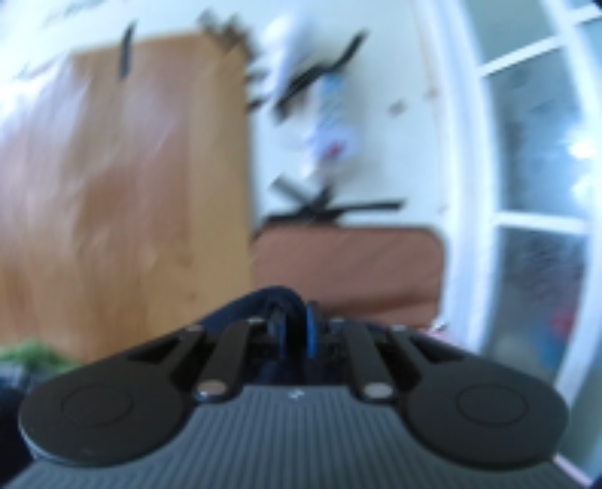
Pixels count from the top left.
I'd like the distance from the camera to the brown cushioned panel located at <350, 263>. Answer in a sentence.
The brown cushioned panel located at <350, 263> is at a depth of 42.1 cm.

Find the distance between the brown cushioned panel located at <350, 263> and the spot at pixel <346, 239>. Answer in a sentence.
As the crow flies, the brown cushioned panel located at <350, 263> to the spot at pixel <346, 239> is 3.8 cm.

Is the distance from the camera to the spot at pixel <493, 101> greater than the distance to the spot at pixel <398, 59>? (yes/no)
no

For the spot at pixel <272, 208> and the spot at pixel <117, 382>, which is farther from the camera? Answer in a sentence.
Of the spot at pixel <272, 208> and the spot at pixel <117, 382>, the one sitting further away is the spot at pixel <272, 208>.

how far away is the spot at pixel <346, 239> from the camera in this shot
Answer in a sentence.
From the lens, the spot at pixel <346, 239> is about 41.7 cm away.

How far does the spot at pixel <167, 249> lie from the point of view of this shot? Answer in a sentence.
By my estimate, the spot at pixel <167, 249> is 40.1 cm from the camera.

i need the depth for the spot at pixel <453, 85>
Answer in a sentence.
The distance from the camera to the spot at pixel <453, 85> is 40.6 cm.

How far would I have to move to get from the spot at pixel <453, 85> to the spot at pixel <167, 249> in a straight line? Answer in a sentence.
The direct distance between the spot at pixel <453, 85> and the spot at pixel <167, 249> works out to 59.2 cm.

